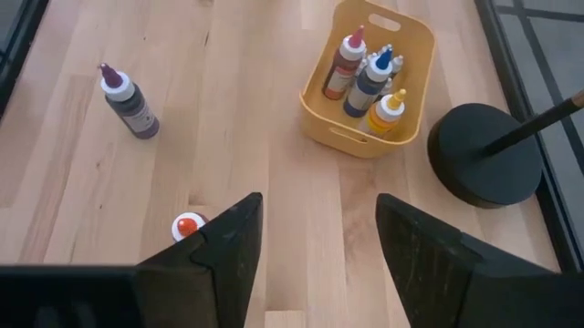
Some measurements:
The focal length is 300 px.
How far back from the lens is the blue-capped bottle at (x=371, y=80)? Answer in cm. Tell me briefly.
The camera is separated from the blue-capped bottle at (x=371, y=80) by 35.0cm.

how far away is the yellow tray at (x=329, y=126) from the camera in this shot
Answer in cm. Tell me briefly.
Relative to the camera, the yellow tray at (x=329, y=126) sits at a depth of 33.9cm.

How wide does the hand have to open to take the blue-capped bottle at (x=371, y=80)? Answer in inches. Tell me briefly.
The real-world width of the blue-capped bottle at (x=371, y=80) is close to 1.2in.

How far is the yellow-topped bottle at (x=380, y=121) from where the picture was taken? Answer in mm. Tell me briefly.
In camera coordinates, the yellow-topped bottle at (x=380, y=121) has a depth of 334mm.

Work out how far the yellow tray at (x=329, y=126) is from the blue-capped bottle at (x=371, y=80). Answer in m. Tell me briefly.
The yellow tray at (x=329, y=126) and the blue-capped bottle at (x=371, y=80) sit about 0.077m from each other.

